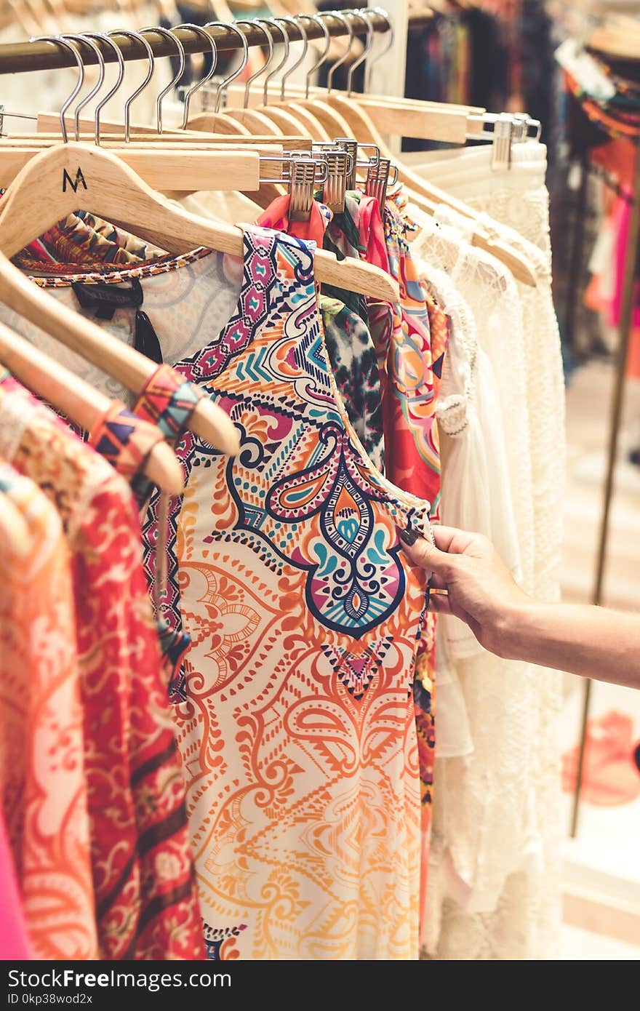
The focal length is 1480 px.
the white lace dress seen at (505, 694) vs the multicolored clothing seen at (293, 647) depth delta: 0.25 m
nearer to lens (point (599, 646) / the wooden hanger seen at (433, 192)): Point (599, 646)
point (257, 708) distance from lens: 1.25 m
